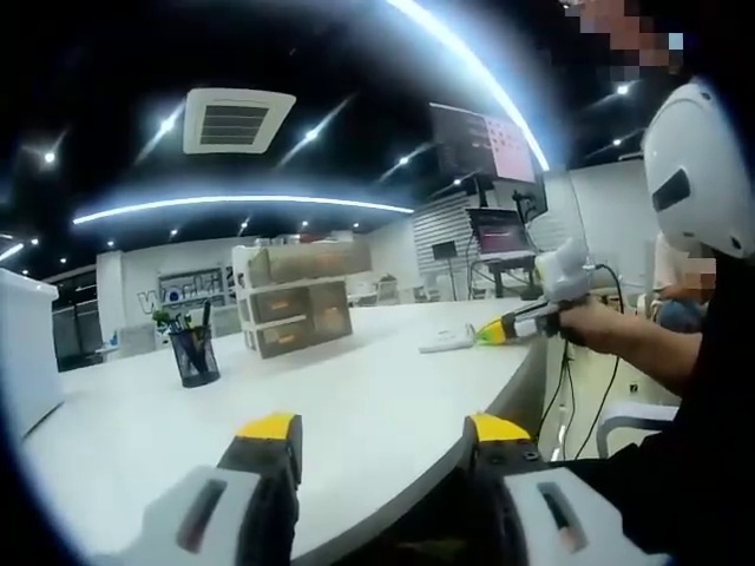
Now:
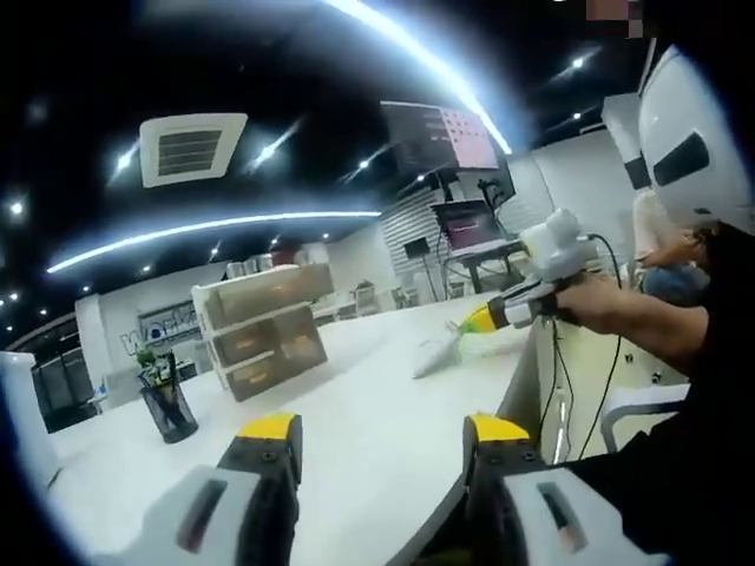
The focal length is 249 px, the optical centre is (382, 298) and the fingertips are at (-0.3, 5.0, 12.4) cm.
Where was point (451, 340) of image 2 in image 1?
[466, 340]
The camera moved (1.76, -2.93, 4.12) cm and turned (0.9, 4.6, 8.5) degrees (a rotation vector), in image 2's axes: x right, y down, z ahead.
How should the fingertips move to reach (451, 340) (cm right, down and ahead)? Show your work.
In image 1: (466, 340)
Lens distortion: small
With the camera's turn undone = (466, 340) rotated by (-0.9, -4.6, -8.5) degrees = (450, 332)
Parallax in y = 332 − 340 = -8 px, too small to triangulate
Depth ≈ 31.7 cm
Right of the camera ≈ 9.1 cm
Down from the camera ≈ 5.5 cm
From the fingertips = (right, down, depth) − fingertips = (9.1, 5.5, 31.7) − (-0.3, 5.0, 12.4) = (9.4, 0.5, 19.3) cm
Is that point where the fingertips would close? no
